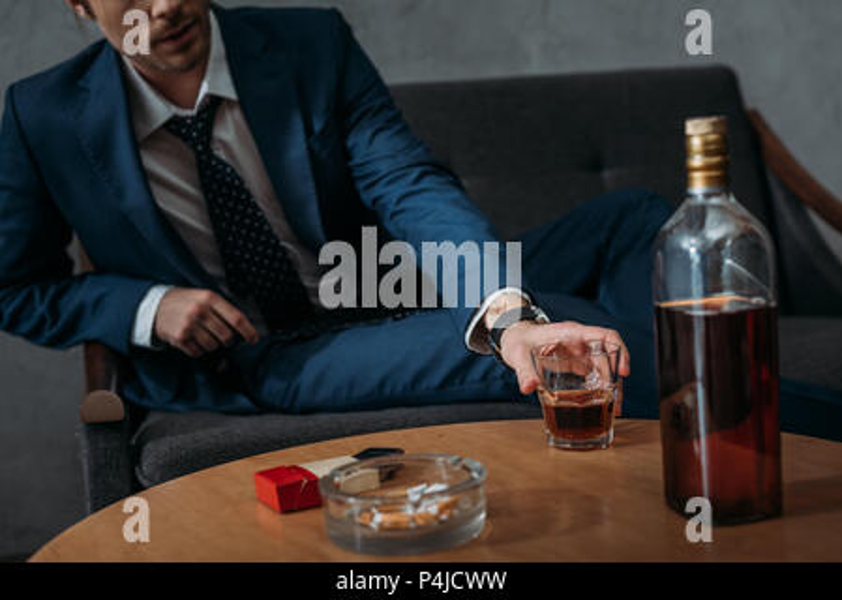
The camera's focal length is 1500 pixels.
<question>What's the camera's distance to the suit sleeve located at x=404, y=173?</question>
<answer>The depth is 188.9 centimeters.</answer>
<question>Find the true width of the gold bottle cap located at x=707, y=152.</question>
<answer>roughly 2.9 centimeters</answer>
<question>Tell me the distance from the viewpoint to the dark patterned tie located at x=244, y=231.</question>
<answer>About 192.6 centimeters.</answer>
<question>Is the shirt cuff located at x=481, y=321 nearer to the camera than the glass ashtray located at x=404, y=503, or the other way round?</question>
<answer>It's the glass ashtray.</answer>
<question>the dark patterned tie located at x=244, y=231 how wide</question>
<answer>Best guess: 7.0 centimeters.</answer>
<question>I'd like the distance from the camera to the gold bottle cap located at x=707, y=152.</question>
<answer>Depth: 111.4 centimeters.</answer>
